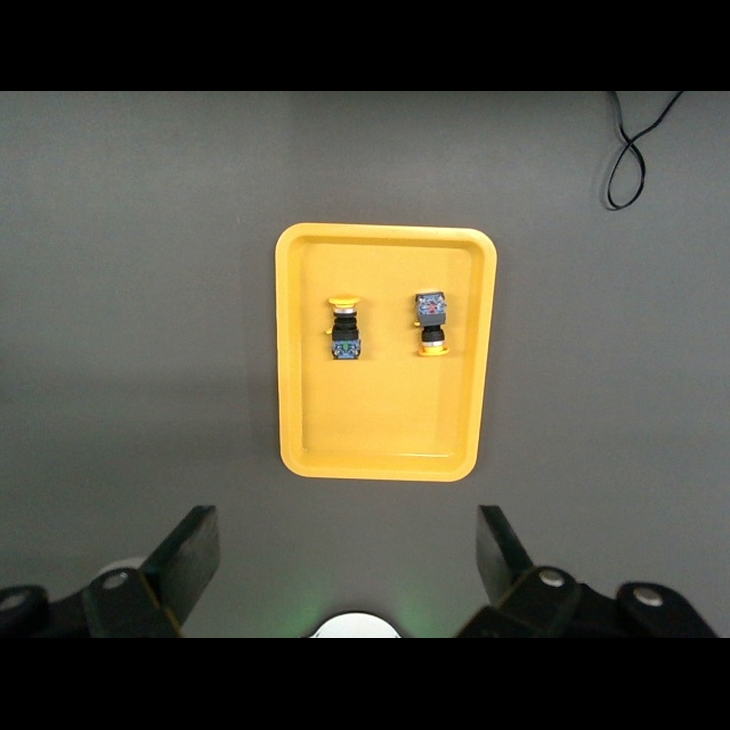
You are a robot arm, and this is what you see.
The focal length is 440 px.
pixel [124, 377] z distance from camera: 0.605 m
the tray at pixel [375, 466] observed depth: 0.614 m
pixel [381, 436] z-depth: 0.619 m
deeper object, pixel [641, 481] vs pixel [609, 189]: pixel [641, 481]
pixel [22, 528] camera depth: 0.674 m
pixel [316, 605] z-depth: 0.700 m
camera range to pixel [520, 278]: 0.557 m
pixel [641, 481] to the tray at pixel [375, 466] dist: 0.383 m
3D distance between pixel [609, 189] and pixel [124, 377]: 0.671 m
